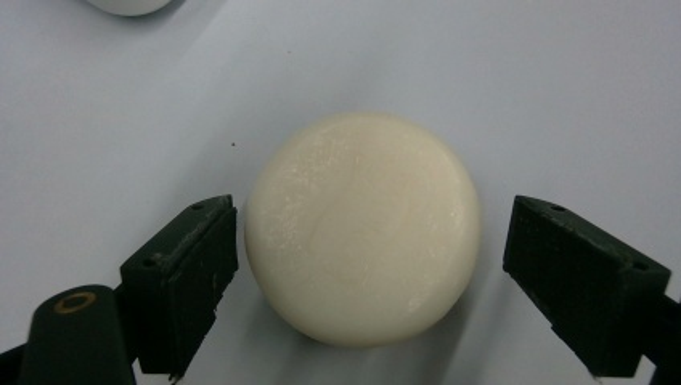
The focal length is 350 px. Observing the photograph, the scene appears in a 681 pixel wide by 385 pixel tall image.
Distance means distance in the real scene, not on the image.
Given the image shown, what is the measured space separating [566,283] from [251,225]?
76 millimetres

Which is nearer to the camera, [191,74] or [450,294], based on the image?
[450,294]

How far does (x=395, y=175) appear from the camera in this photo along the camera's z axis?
0.306ft

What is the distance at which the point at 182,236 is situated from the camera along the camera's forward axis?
0.073 metres

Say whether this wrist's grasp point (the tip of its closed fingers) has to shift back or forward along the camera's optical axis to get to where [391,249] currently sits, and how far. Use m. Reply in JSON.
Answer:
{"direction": "back", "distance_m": 0.025}

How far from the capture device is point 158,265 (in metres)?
0.063

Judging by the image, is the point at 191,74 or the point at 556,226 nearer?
the point at 556,226

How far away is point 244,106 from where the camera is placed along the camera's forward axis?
14.3 cm

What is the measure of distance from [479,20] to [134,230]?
0.547ft

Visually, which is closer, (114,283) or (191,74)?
(114,283)

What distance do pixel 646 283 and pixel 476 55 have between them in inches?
4.47

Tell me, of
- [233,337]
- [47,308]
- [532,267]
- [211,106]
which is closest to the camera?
[47,308]

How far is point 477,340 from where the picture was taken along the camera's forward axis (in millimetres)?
118

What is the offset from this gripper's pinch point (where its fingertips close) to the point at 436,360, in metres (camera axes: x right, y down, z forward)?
(0.023, 0.049, 0.004)

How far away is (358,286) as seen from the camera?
0.284 feet

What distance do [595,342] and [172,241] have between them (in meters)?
0.086

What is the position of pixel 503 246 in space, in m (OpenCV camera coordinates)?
(0.059, 0.019, 0.126)

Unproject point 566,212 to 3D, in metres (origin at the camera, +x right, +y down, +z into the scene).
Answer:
(0.053, 0.005, 0.082)

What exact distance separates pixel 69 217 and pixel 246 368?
0.089m

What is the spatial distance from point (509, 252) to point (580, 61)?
10.3 cm

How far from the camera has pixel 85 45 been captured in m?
0.153

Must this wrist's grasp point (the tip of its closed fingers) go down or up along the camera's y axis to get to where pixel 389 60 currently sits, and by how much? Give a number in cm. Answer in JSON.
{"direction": "up", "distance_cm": 6.4}

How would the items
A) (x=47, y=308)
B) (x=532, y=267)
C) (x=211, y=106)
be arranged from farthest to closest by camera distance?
(x=211, y=106) > (x=532, y=267) > (x=47, y=308)

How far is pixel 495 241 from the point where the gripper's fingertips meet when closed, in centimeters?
5.0

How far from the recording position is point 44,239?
0.131 meters

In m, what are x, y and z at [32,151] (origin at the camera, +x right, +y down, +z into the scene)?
(-0.125, -0.017, 0.141)

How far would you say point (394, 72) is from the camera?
0.146m
